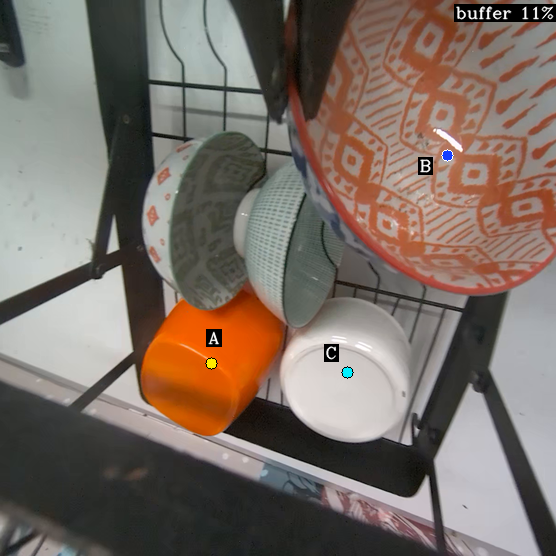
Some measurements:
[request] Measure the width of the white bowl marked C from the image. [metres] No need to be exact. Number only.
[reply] 0.10
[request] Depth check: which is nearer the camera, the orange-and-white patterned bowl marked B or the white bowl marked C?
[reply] orange-and-white patterned bowl
